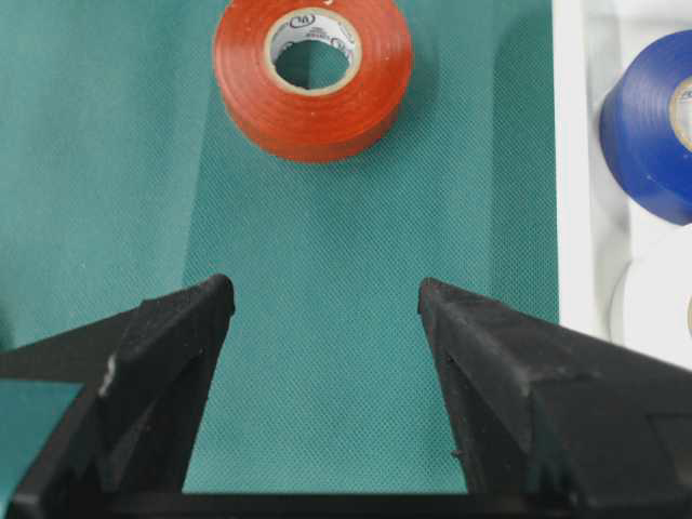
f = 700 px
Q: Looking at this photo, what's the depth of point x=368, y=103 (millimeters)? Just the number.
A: 255
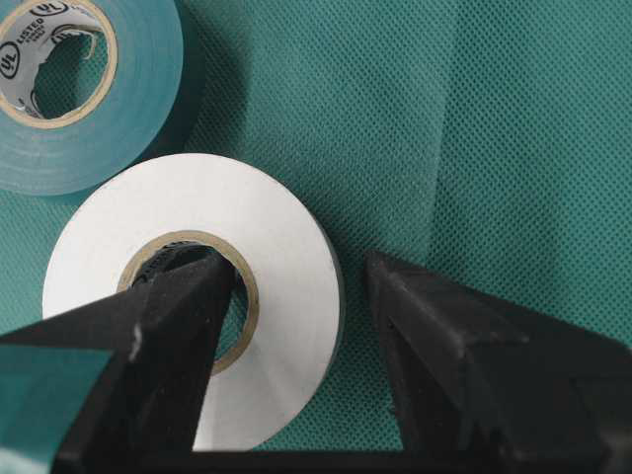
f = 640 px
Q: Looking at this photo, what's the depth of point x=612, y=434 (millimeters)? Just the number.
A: 79
